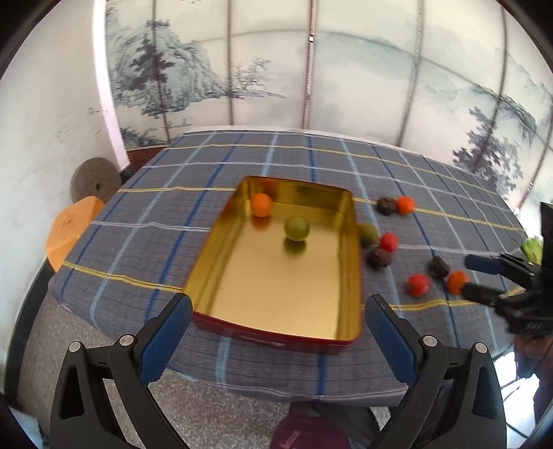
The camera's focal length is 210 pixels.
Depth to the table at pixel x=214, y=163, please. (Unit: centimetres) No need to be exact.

47

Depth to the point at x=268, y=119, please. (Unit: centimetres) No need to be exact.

103

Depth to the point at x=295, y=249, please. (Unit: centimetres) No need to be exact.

29

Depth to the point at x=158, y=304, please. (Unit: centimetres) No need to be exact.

22

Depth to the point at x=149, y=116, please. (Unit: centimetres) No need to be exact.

113

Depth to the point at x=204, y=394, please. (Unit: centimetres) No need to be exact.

59

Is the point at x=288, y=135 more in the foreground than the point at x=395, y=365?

No

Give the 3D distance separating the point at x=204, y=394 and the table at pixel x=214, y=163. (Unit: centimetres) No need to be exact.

79

